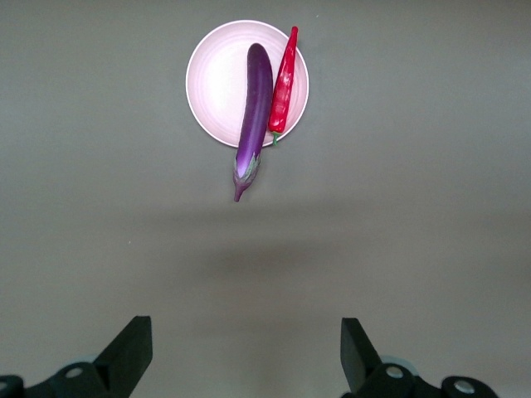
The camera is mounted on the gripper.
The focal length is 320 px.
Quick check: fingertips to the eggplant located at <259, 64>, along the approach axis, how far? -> That'd be 34.2 centimeters.
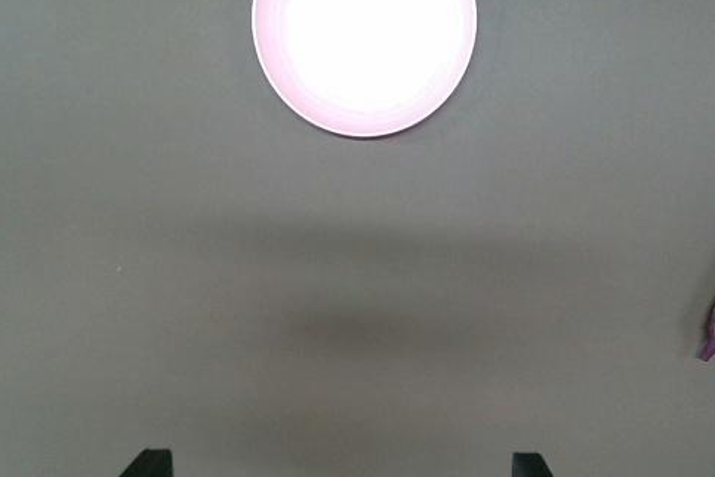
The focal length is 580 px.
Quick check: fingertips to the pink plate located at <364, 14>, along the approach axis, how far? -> That'd be 37.6 centimeters.
